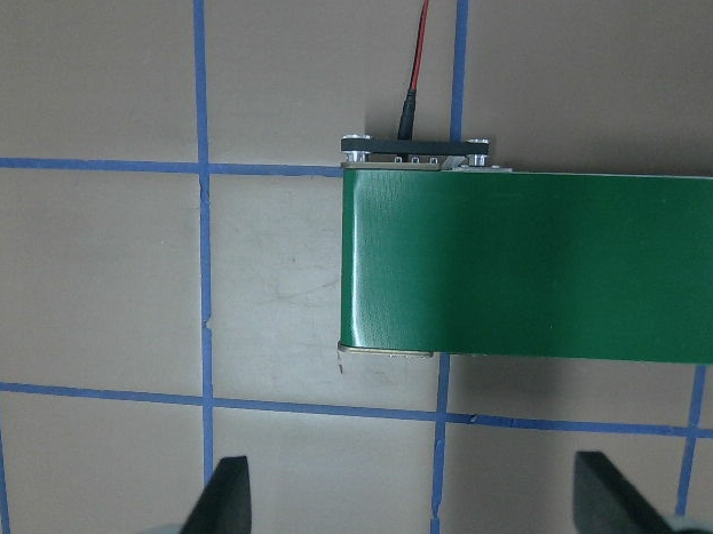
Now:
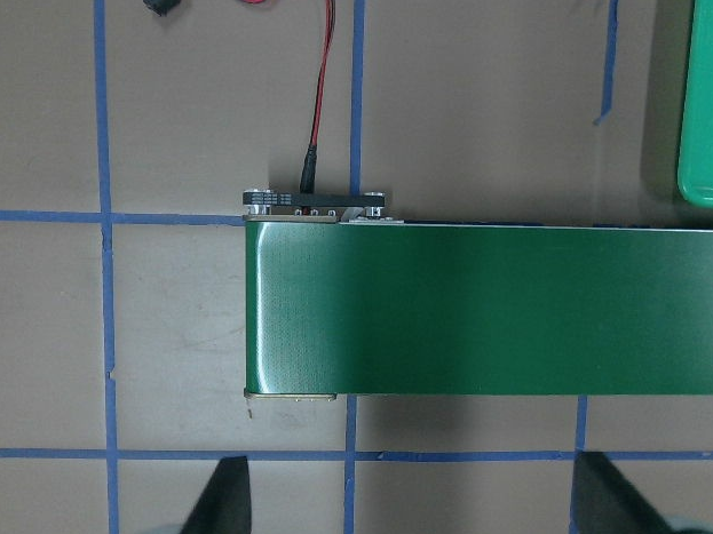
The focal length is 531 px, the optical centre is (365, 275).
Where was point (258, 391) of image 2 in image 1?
[351, 344]
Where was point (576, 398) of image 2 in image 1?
[693, 370]
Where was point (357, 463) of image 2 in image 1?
[448, 425]
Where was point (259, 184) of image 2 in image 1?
[356, 131]
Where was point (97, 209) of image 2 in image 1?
[195, 160]
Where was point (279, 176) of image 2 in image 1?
[377, 124]
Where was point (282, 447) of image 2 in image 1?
[371, 404]
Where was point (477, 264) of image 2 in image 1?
[593, 217]
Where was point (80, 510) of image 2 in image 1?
[178, 453]
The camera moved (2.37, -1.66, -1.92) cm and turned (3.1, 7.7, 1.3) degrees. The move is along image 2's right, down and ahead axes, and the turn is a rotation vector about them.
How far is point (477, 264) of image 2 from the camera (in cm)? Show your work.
Match in image 1: (593, 217)
Lens distortion: small
With the camera's turn undone = (593, 217) rotated by (-3.1, -7.7, -1.3) degrees = (511, 244)
Shift in x = 511 - 477 = 34 px
Pixels from centre = 511 - 365 = 146 px
Depth = (focal length × move right - pixels from centre × move ahead) / shift = (531 × 2.37 - 146 × (-1.92)) / 34 = (1258.47 - (-280.32)) / 34 = 1538.79 / 34 = 45.3 cm
